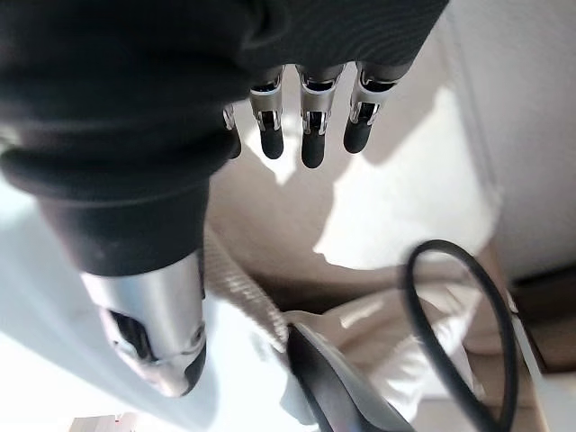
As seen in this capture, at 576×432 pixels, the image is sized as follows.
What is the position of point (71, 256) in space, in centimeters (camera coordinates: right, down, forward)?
(-4.9, 0.7, 6.8)

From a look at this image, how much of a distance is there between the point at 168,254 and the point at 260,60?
5.3cm

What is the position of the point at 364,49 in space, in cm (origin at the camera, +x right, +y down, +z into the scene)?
(2.3, -4.6, 7.3)

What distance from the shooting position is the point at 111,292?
0.240ft

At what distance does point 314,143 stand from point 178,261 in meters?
0.14

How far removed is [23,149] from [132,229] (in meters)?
0.02

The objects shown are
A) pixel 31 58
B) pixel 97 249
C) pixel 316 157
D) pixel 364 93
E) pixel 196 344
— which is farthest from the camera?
pixel 316 157

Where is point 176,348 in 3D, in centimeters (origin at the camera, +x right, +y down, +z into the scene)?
(-3.0, 3.6, 8.7)

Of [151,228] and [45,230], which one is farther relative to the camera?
[45,230]

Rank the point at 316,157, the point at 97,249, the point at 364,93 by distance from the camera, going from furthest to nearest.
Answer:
the point at 316,157 → the point at 364,93 → the point at 97,249

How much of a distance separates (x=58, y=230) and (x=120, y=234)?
1.3cm

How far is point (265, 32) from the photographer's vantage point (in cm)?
6.1

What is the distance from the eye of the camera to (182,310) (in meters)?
0.08

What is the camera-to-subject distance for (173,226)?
0.07 meters

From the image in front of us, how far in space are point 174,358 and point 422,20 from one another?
0.11 meters

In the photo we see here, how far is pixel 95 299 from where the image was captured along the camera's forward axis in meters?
0.08

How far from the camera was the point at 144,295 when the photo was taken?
2.95 inches

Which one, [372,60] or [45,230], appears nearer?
[372,60]

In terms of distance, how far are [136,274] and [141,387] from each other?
13.6cm

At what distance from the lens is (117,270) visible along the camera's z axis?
2.74 inches

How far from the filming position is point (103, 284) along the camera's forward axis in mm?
72

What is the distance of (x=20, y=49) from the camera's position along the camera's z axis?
39 mm

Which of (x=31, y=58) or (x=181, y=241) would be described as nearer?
(x=31, y=58)
